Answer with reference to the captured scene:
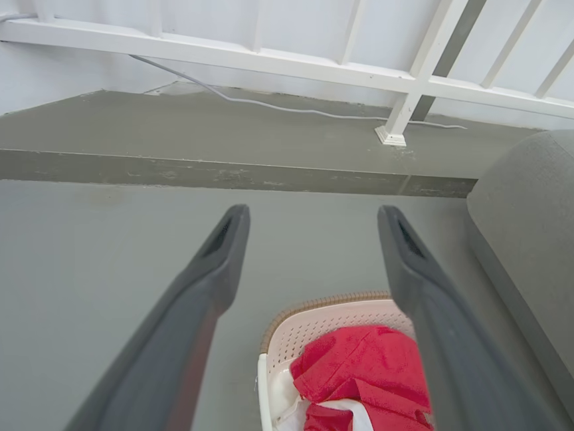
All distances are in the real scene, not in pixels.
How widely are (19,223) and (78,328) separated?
0.240 m

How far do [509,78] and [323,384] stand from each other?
0.976 meters

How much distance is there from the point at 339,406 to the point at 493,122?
42.60 inches

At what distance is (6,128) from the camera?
61.5cm

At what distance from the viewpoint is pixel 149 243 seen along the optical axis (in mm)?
596

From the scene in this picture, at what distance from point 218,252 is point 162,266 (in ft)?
1.719

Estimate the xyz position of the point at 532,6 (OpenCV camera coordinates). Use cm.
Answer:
(52.8, -44.9, 63.0)

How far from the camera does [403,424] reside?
39.9cm

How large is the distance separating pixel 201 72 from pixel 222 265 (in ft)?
2.883

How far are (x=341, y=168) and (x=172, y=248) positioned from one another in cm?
39.2

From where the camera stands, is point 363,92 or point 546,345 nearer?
point 546,345

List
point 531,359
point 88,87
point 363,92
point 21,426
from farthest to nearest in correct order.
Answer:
1. point 363,92
2. point 88,87
3. point 531,359
4. point 21,426

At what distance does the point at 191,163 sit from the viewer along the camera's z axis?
0.658 metres

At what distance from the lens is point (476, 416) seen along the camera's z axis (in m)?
0.053

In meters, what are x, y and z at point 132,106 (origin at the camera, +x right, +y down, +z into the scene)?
(-0.353, -0.251, 0.742)

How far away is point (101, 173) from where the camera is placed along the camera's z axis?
0.646 m

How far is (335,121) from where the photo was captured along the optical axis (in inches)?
33.96

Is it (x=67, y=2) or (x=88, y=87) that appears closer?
(x=67, y=2)

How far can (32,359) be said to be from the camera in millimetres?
448

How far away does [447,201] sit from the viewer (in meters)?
0.827

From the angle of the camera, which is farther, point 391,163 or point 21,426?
point 391,163

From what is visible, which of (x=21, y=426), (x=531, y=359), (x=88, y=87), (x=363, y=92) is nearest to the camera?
(x=21, y=426)

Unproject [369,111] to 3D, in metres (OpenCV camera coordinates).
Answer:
(0.245, -0.309, 0.937)
